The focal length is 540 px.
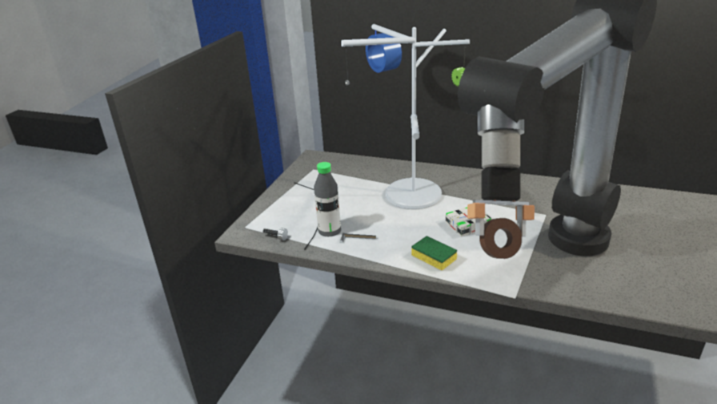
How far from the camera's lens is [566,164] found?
159.6 centimetres

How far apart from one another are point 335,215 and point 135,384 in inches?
41.68

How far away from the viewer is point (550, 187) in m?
1.415

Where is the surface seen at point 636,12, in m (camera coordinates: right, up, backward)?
(0.447, 0.305, -0.867)

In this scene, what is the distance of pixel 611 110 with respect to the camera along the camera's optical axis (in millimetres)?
996

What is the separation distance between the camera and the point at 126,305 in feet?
7.052

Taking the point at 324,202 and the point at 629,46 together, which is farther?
the point at 324,202

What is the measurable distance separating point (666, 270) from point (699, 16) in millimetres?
649

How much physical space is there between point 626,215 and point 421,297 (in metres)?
0.921

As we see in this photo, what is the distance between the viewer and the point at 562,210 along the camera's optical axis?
45.44 inches

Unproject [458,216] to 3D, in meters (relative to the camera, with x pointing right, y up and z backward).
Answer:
(0.234, -0.035, -1.264)

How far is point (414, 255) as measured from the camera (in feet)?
3.865

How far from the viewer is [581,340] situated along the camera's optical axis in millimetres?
1873

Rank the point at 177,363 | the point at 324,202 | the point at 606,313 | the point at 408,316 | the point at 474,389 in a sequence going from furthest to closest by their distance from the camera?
the point at 408,316, the point at 177,363, the point at 474,389, the point at 324,202, the point at 606,313

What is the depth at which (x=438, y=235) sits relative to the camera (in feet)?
4.106

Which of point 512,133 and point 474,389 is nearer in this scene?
point 512,133

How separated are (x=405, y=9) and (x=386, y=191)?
0.536m
